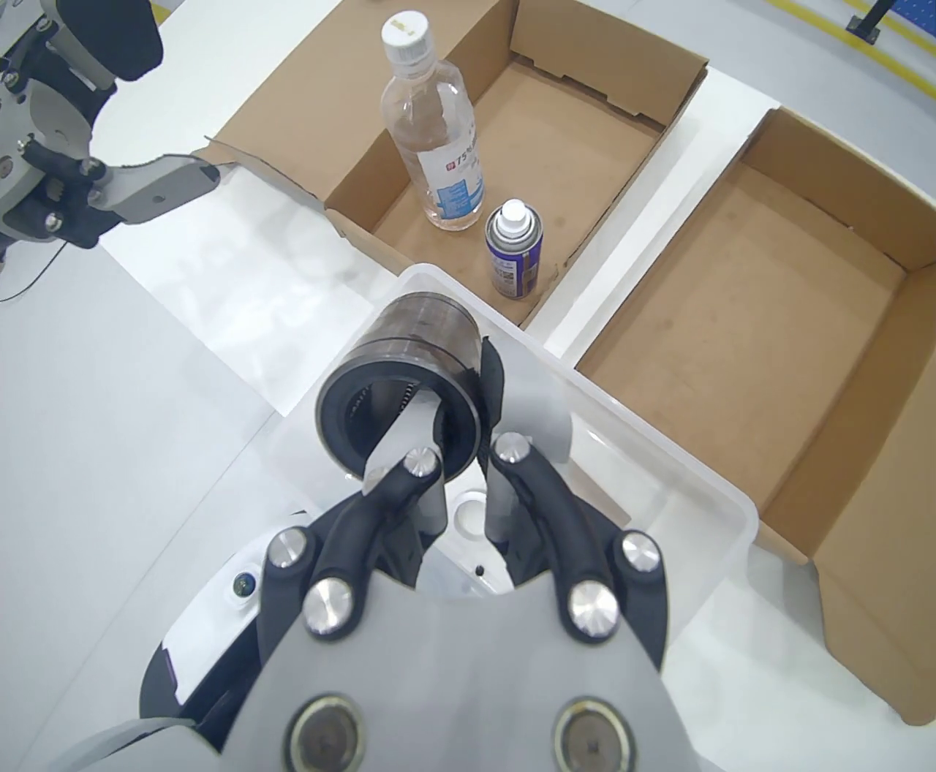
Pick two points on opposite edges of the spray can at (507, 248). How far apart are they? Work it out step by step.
Real size ≈ 4.0 cm
Edge pixels: (489, 248), (540, 248)
Apparent size = 540 − 489 = 51 px
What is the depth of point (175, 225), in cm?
42.0
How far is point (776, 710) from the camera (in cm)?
26.6
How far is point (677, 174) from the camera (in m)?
0.354
